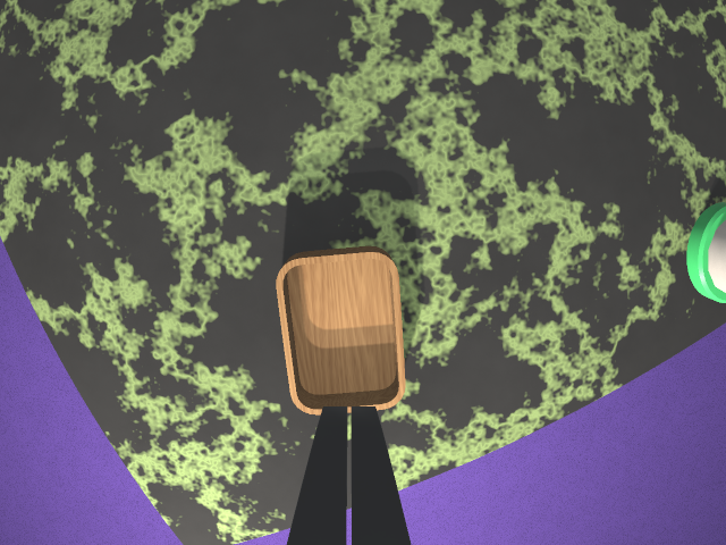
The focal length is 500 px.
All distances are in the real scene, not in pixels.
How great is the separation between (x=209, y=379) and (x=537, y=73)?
35.4 cm

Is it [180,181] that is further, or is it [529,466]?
[529,466]

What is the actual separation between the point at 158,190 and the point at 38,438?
3.606 feet

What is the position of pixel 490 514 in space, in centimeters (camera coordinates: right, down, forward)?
(32.5, 60.9, 112.3)

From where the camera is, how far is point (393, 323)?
373 millimetres

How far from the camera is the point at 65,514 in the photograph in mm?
1100

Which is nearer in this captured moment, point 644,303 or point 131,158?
point 131,158

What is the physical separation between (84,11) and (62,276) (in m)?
0.221

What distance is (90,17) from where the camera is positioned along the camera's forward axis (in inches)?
12.63

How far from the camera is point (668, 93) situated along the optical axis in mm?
347

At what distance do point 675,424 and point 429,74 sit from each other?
47.86 inches

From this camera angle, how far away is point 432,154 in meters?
0.354

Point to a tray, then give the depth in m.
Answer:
(342, 328), 0.375 m

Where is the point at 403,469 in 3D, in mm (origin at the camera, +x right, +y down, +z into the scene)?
(36, 170, 405)

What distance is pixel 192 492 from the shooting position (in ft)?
1.331

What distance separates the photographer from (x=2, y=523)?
43.77 inches

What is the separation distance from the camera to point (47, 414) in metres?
1.036
